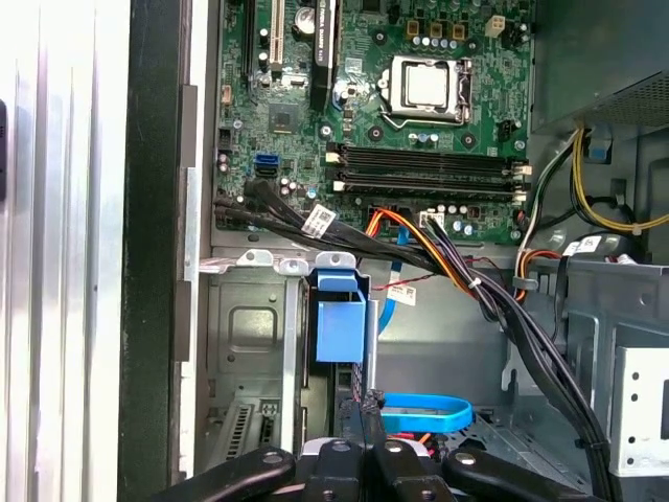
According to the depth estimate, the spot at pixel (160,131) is 15.3 cm from the camera.
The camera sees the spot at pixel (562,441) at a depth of 28.0 cm.
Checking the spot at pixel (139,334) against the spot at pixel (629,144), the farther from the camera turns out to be the spot at pixel (629,144).
